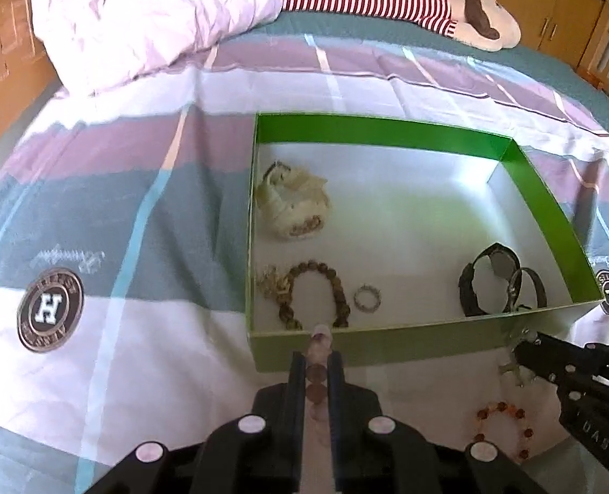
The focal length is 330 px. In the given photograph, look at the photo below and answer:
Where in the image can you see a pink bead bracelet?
(318,366)

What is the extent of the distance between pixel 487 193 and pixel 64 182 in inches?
19.71

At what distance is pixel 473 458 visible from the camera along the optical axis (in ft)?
0.186

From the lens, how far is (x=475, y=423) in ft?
0.640

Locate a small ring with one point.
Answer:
(367, 299)

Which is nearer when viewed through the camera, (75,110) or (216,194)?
(216,194)

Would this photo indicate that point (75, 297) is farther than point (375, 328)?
Yes

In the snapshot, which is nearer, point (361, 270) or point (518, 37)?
point (361, 270)

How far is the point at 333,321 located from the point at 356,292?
3.2cm

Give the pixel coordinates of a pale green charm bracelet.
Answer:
[515, 366]

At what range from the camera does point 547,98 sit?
602 mm

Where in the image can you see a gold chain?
[271,285]

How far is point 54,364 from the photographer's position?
0.198 m

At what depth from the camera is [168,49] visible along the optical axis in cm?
47.8

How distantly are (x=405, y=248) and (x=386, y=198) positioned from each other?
6.2 cm

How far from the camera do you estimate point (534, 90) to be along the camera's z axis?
609 mm

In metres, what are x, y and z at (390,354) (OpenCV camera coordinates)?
(0.056, 0.070, 0.204)

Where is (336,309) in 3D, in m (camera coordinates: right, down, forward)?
(0.024, 0.047, 0.245)

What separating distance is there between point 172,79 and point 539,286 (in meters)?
0.576

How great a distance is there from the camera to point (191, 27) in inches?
18.88

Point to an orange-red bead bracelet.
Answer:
(504, 428)

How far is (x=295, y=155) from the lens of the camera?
31.3 cm

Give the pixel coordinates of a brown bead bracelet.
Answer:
(314, 293)
